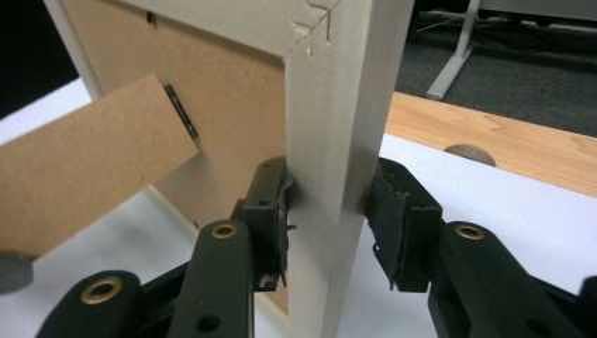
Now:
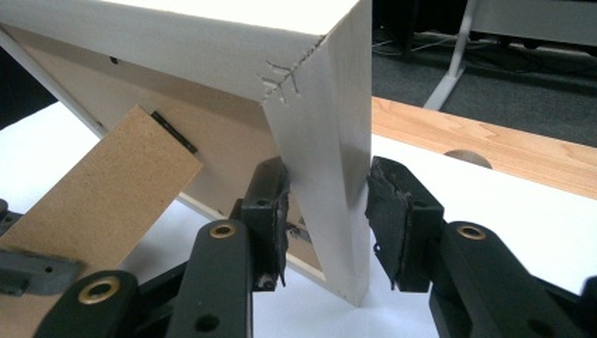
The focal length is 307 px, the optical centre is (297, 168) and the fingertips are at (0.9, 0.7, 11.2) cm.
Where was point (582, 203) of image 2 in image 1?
[592, 205]
